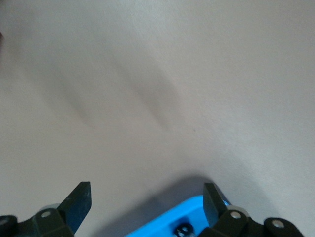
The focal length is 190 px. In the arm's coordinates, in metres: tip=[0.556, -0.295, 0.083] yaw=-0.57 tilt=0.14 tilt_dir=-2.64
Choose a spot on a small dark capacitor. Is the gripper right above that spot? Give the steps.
Small dark capacitor: pixel (183, 229)
Going straight down, the gripper lands at: (155, 153)
Error right in the picture ~ 0.036 m
Error up in the picture ~ -0.105 m
Picture right, in the arm's axes = (cos(yaw), sin(yaw)) = (cos(-0.57), sin(-0.57)) = (0.842, -0.540)
Picture up, in the arm's axes = (-sin(yaw), cos(yaw)) = (0.540, 0.842)
Move = error right * picture right + error up * picture up = 0.036 * (0.842, -0.540) + (-0.105) * (0.540, 0.842) = (-0.026, -0.108) m
Target = tip + move = (0.556, -0.295) + (-0.026, -0.108) = (0.530, -0.403) m
Length of the move = sqrt((-0.026)**2 + (-0.108)**2) = 0.111 m
Lined up (within 0.02 m)? 0.111 >= 0.02, so no
